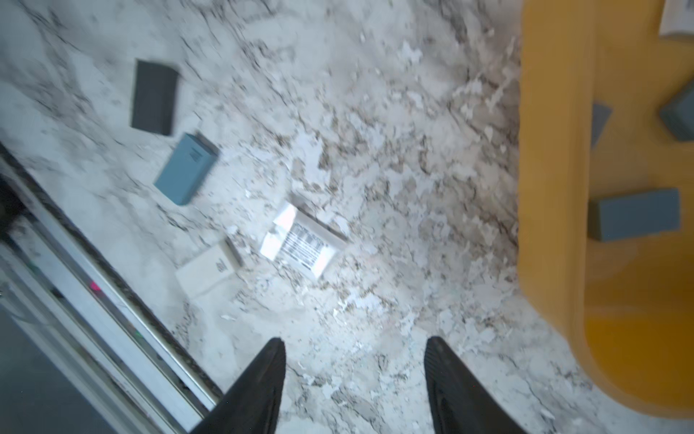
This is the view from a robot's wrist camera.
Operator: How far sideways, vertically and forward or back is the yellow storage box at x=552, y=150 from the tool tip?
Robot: The yellow storage box is 101 millimeters right, 60 millimeters up and 61 millimeters forward.
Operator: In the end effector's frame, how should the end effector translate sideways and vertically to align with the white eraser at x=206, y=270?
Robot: Aligning the claw with the white eraser at x=206, y=270 in the tool frame takes 108 millimeters left and 28 millimeters down.
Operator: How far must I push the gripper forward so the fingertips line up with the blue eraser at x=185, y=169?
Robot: 105 millimeters along the approach axis.
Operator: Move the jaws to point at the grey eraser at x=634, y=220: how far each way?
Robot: Adjust 177 millimeters right and 18 millimeters up.
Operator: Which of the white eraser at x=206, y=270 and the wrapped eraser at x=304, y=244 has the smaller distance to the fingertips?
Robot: Looks like the wrapped eraser.
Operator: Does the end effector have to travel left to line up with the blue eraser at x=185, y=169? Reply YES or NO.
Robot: YES
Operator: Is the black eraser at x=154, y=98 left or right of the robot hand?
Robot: Left.
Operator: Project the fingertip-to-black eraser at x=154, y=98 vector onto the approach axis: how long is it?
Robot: It's 122 millimeters.
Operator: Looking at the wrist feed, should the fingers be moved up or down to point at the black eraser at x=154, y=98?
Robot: It's up.
